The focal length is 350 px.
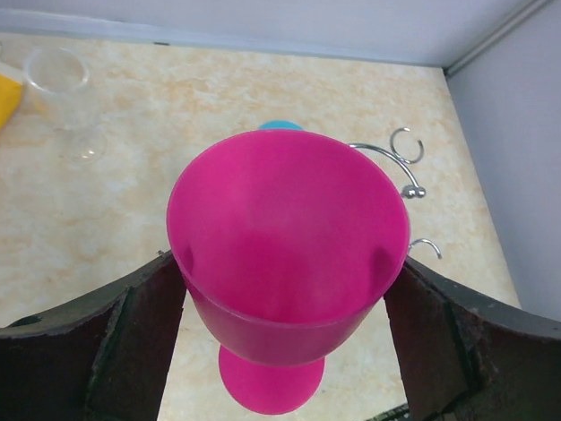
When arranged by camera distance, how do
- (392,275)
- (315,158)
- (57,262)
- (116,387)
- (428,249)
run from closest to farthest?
(116,387) → (392,275) → (315,158) → (57,262) → (428,249)

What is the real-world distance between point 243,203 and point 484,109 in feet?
3.024

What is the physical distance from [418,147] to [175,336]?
30.40 inches

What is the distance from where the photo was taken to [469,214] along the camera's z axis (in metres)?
0.793

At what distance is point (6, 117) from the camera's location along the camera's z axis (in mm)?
485

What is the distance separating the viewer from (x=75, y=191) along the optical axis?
508 millimetres

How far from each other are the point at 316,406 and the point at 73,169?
20.53 inches

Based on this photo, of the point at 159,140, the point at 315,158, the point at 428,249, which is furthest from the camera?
the point at 428,249

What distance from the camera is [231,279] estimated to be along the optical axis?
16.1 cm

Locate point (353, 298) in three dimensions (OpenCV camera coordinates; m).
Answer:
(0.031, 0.038, 0.150)

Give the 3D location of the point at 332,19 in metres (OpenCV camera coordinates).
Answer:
(0.104, -0.379, 0.689)

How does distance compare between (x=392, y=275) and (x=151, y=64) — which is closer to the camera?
(x=392, y=275)

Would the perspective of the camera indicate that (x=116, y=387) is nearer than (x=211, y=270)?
Yes

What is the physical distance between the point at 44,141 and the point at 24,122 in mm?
38

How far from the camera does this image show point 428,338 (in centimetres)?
9.8

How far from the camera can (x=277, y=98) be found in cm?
68.4

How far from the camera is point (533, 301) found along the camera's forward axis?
79.9cm

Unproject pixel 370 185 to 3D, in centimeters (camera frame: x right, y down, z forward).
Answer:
(3.6, -1.0, 14.0)

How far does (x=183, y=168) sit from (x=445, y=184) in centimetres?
57.8

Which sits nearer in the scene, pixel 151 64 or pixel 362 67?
pixel 151 64

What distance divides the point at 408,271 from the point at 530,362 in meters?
0.058

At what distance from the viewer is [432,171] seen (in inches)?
30.97

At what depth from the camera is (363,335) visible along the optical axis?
0.616m
